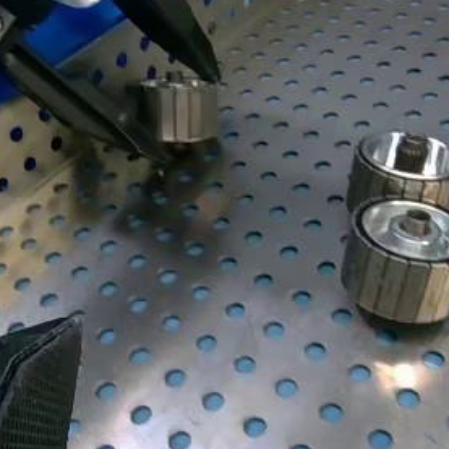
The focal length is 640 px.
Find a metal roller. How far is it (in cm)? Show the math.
Location: (409, 247)
Edge pixels: (396, 319), (419, 202)
Apparent size = √((419 − 396)² + (319 − 202)²) = 119 px
True size ≈ 3.4 cm
Distance from the camera = focal length × true size / apparent size = 640 × 3.4 / 119 = 18.3 cm
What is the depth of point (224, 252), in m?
0.22
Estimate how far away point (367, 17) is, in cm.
31.6
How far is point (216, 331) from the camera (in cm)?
19.9
